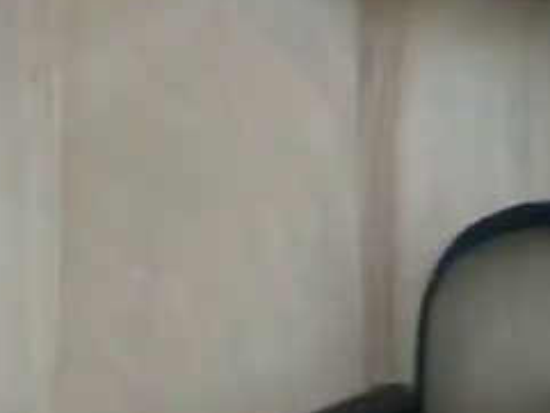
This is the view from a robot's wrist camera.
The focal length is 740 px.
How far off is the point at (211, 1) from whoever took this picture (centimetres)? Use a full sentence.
In this image, the depth of the point at (211, 1) is roughly 11.6 centimeters.
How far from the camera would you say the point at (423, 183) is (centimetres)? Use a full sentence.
The estimated depth of the point at (423, 183) from the camera is 10.7 centimeters.
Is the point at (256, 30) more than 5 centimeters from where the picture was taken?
Yes
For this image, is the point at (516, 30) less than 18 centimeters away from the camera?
Yes
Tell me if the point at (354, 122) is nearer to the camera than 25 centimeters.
Yes
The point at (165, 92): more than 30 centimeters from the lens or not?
No
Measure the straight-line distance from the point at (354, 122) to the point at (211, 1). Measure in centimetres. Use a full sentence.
The point at (211, 1) lies at a distance from the point at (354, 122) of about 2.8 centimeters.
